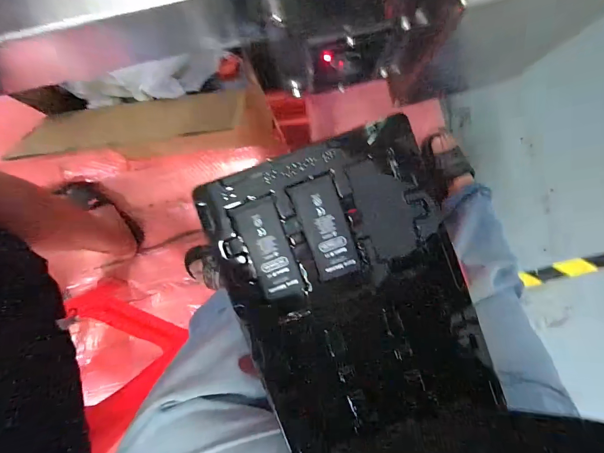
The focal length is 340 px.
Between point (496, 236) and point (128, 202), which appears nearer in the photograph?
point (496, 236)

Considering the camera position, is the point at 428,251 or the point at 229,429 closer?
the point at 428,251

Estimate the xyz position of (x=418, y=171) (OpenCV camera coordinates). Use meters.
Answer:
(0.118, -0.056, 0.335)

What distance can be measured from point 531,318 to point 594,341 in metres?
0.151

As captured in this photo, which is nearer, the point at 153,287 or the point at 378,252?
the point at 378,252

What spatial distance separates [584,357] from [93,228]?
4.274ft

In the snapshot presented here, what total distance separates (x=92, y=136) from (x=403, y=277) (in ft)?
2.009

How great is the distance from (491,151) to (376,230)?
744mm

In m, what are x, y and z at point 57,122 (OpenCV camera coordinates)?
(-0.407, -0.174, 0.597)

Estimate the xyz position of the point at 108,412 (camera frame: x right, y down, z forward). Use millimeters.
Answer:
(-319, 308, 587)

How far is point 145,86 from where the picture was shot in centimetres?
58.5

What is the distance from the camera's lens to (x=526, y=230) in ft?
2.985

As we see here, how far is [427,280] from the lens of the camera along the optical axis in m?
0.328

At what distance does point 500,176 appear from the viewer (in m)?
0.908

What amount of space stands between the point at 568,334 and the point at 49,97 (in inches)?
50.47

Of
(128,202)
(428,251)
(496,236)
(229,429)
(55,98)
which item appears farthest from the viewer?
(128,202)

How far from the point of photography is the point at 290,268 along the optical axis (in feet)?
1.130

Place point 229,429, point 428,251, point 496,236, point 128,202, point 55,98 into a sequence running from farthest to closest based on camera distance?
1. point 128,202
2. point 496,236
3. point 55,98
4. point 229,429
5. point 428,251

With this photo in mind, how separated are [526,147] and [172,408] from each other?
95.8 centimetres

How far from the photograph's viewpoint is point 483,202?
0.740 metres

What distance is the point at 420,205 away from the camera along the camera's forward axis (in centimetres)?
33.4

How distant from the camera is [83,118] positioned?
623 mm

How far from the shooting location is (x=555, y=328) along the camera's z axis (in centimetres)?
89.8
